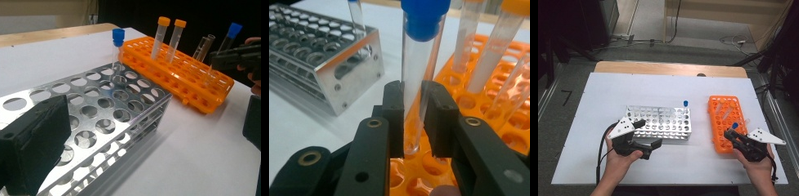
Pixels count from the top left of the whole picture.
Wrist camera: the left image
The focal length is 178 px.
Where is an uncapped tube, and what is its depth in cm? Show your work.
Pixel: (203, 45)
Opposite edges: (197, 58), (210, 34)
Size in pixels = √((210 - 197)² + (58 - 34)²) = 27 px
True size ≈ 5.3 cm
Distance = focal length × true size / size in pixels = 178 × 5.3 / 27 = 34.9 cm
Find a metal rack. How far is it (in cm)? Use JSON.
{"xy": [99, 101], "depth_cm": 19.5}
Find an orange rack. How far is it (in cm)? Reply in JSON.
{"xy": [177, 73], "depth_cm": 34.4}
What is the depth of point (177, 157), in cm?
25.2
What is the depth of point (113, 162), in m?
0.200
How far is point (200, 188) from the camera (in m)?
0.224
